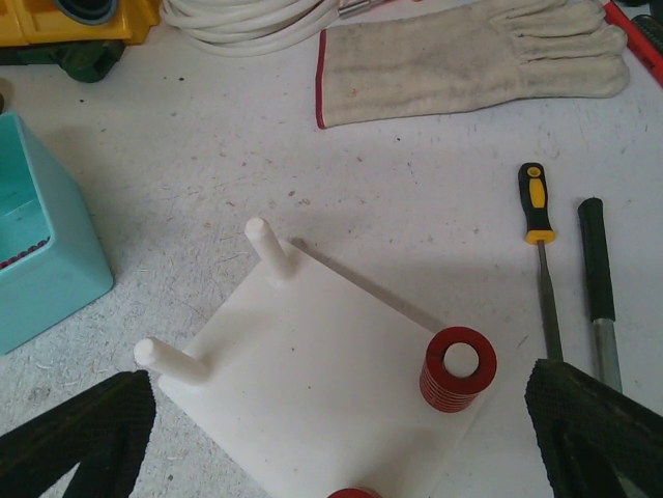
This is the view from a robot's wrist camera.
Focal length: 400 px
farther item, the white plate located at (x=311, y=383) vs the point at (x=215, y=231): point at (x=215, y=231)
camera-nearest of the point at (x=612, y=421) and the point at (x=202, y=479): point at (x=612, y=421)
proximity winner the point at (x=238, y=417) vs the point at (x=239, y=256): point at (x=238, y=417)
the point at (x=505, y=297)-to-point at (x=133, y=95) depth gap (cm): 15
